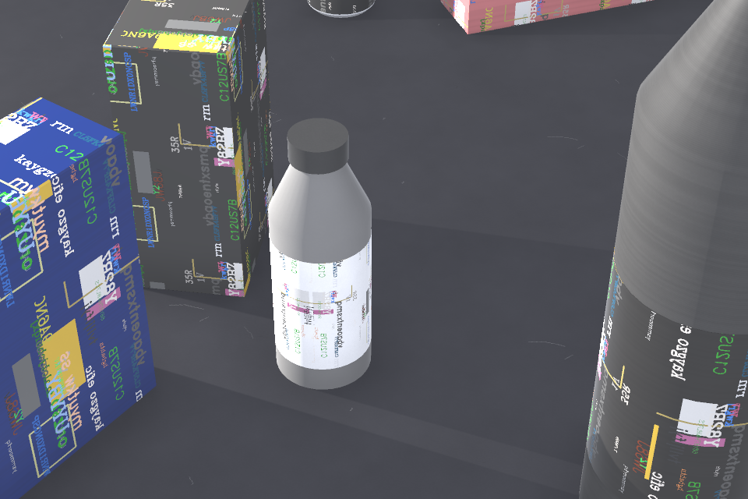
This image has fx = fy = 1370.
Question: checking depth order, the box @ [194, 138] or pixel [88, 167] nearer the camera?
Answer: Pixel [88, 167]

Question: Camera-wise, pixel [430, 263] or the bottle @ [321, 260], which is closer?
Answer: The bottle @ [321, 260]

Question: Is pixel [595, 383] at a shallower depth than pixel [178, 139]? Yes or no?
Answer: Yes

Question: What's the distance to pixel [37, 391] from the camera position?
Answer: 661 mm

